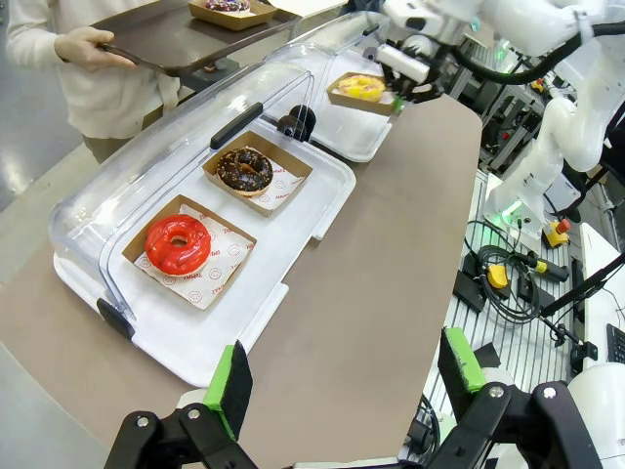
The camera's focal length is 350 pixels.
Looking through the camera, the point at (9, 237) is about 1047 millimeters away.
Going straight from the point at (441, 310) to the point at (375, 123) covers 444 millimeters.
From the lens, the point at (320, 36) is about 584 millimeters away.
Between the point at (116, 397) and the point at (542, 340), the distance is 947 millimeters.
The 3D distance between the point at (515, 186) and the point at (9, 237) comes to 1818 millimeters.
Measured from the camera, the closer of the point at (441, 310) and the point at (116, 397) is the point at (116, 397).
